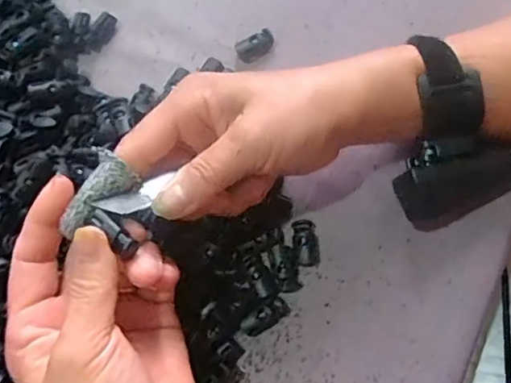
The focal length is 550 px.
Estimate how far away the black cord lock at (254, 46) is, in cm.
38.2
